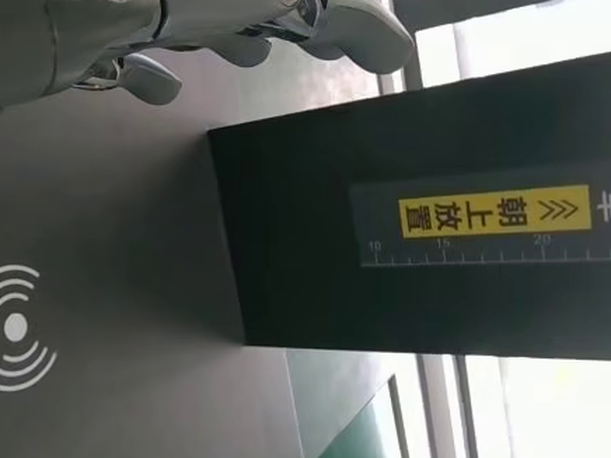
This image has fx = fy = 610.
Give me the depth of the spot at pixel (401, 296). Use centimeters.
31.8cm
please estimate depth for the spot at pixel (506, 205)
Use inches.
11.0in
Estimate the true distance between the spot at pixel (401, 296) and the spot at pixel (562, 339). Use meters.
0.076m
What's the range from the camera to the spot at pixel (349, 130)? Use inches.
12.1in
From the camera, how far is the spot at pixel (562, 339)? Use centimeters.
28.5cm
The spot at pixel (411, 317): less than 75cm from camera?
yes
